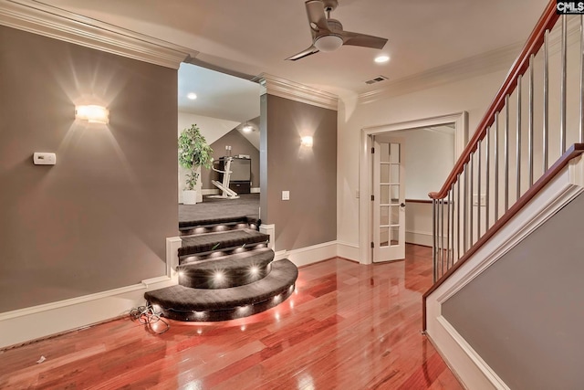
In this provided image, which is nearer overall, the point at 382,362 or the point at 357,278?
the point at 382,362

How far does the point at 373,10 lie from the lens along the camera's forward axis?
2396 millimetres

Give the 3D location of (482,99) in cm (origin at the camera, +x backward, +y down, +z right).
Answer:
(-337, -111, 221)

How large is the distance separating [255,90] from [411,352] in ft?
14.5

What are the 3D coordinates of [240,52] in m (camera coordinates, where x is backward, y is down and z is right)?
(-3.15, -1.55, -0.56)

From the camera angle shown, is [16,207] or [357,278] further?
[357,278]

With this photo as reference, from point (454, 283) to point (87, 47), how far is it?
3596mm

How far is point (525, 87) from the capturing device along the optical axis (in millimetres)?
2980

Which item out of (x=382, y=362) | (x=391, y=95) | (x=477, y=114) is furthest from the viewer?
(x=391, y=95)

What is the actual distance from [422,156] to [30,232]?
6381 mm

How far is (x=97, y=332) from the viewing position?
2533 millimetres

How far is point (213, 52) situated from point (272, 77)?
0.92m

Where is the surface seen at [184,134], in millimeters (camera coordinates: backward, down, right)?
(-5992, -1245, -2216)

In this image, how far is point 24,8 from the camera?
228cm

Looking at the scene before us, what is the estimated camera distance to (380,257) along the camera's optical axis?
4.60 metres

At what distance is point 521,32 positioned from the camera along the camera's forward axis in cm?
274

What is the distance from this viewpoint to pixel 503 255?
1.52 meters

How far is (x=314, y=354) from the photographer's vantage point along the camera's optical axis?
221cm

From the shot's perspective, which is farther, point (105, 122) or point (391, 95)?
point (391, 95)

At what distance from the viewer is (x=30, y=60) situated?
7.79 ft

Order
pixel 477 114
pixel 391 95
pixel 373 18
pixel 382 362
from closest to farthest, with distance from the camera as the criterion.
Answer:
pixel 382 362 → pixel 373 18 → pixel 477 114 → pixel 391 95

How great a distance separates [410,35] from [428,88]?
1.21 m

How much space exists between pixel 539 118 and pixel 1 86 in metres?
4.79
